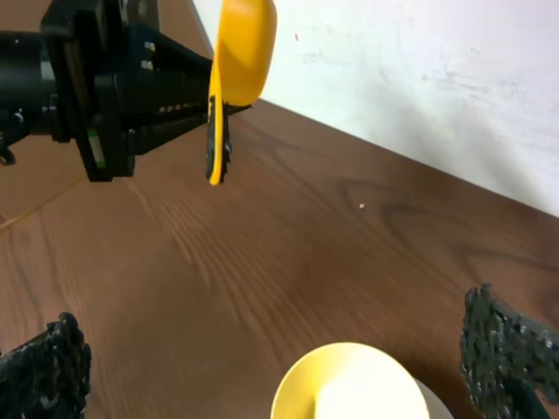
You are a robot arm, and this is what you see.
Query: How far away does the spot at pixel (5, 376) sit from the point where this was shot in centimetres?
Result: About 7 cm.
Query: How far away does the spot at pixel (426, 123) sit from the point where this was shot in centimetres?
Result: About 51 cm.
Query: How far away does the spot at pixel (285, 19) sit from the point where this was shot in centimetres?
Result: About 61 cm.
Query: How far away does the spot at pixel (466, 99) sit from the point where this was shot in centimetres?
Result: About 44 cm.
